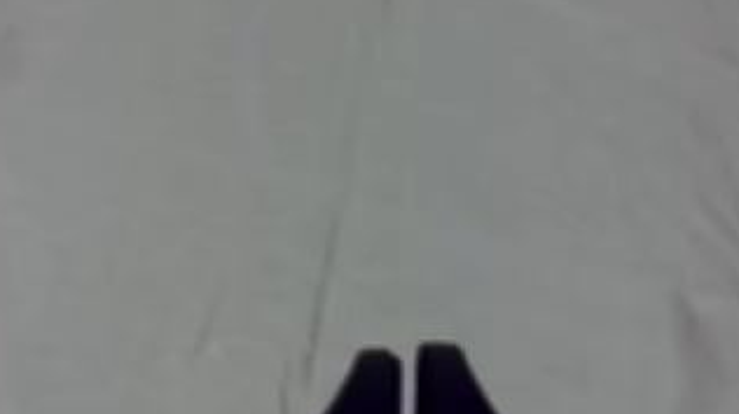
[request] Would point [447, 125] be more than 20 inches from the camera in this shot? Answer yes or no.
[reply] no
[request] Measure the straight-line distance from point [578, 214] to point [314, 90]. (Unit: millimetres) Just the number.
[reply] 126
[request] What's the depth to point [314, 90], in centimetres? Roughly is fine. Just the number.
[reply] 40
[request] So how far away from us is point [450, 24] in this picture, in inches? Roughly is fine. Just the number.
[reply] 18
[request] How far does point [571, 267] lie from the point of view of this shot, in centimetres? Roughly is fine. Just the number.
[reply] 35
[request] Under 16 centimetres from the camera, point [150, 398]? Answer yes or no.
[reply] no
